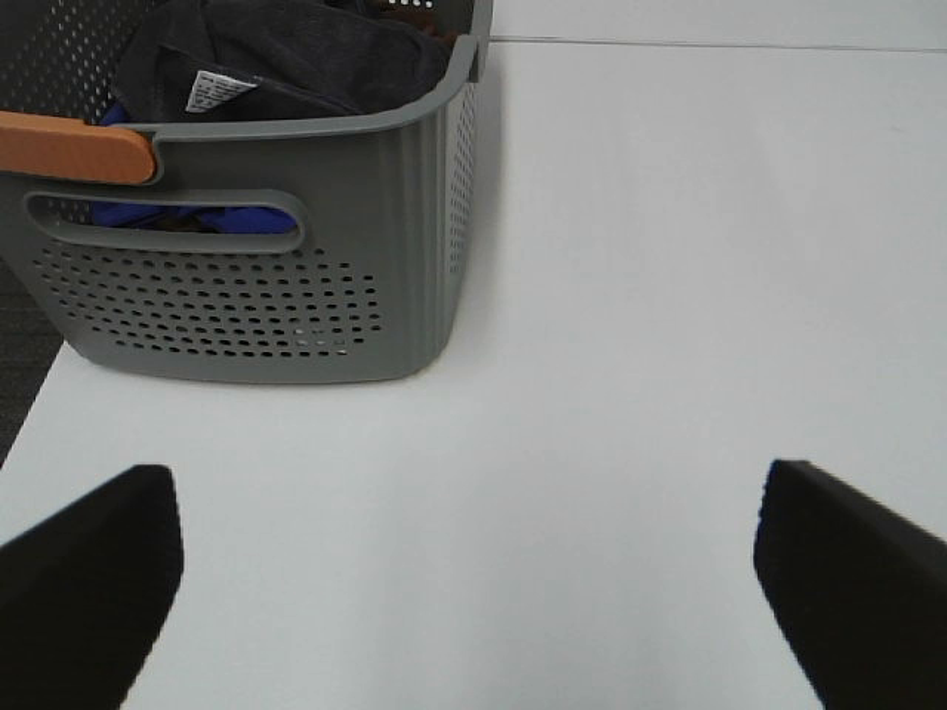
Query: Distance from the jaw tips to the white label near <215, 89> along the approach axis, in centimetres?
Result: That'd be 34.8 cm.
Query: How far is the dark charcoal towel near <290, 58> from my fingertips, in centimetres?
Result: It's 42.5 cm.
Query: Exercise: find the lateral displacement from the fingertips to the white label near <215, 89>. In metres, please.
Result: 0.143 m to the left, approximately.
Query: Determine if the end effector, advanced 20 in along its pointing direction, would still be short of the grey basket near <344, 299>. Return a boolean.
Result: false
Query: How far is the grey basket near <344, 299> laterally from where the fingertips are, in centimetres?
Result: Estimate: 6.1 cm to the left.
